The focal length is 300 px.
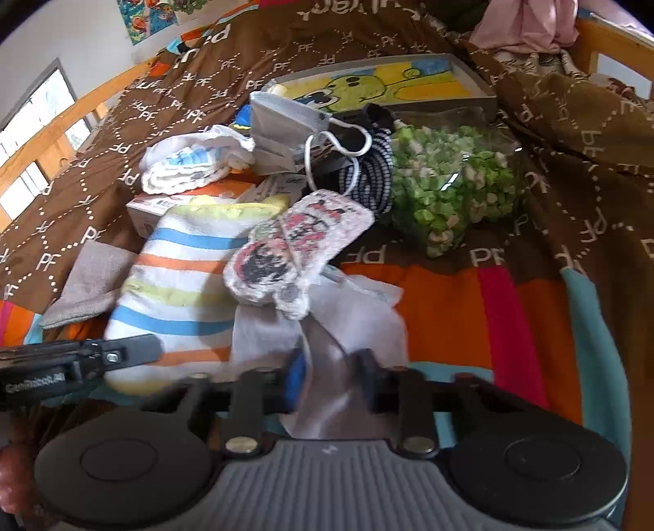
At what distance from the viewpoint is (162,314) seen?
0.181 m

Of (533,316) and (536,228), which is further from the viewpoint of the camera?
(536,228)

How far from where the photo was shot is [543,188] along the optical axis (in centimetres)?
20.8

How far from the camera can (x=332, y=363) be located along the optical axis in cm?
15.4

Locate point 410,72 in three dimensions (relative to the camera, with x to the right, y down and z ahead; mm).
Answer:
(144, -379, 438)

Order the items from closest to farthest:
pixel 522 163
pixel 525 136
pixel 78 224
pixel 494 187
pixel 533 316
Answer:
pixel 533 316
pixel 522 163
pixel 494 187
pixel 525 136
pixel 78 224

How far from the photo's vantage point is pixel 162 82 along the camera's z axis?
1.837 feet

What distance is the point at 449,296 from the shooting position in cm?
19.1

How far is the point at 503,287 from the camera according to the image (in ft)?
0.593

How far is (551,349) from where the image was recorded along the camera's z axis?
0.139 meters

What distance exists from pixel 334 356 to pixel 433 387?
7.6 centimetres

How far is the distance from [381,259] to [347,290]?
62mm

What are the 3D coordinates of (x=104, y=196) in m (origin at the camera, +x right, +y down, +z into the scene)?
(-0.321, -0.121, 0.325)

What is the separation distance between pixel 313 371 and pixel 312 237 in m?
0.079

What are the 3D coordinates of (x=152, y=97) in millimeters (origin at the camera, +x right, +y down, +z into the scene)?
(-413, -429, 510)

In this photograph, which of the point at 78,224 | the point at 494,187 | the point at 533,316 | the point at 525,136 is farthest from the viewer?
the point at 78,224

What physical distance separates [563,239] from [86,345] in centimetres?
32.4

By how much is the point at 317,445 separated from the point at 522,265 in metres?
0.196

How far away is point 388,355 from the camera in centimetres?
15.2

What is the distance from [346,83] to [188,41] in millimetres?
800

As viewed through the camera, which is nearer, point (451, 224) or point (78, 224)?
point (451, 224)

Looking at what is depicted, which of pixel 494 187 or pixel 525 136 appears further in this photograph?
pixel 525 136

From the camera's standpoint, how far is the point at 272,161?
10.11 inches
